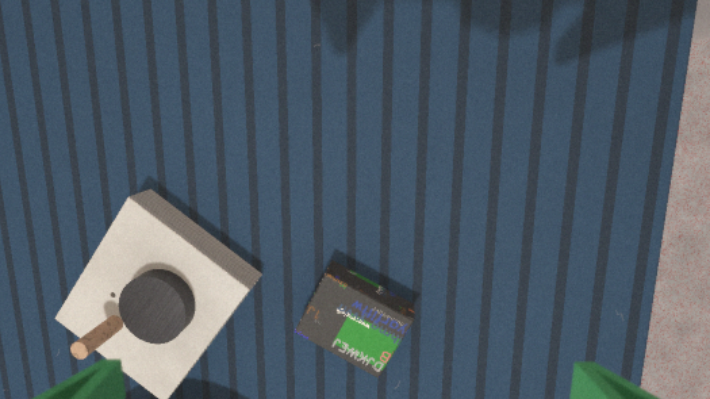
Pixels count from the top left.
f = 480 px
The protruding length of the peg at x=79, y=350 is 3.8 centimetres.
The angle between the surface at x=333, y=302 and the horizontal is 0 degrees.
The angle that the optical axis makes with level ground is 76 degrees.
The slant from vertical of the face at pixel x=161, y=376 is 90 degrees.
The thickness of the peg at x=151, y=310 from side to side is 4.8 centimetres.
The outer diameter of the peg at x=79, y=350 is 1.2 centimetres.
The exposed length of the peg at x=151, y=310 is 1.4 centimetres.
